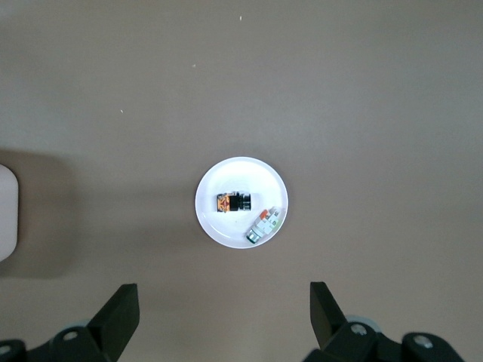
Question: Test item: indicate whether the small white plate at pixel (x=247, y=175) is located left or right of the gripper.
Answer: Right

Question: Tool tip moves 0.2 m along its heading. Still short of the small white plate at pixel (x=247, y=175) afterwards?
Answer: Yes

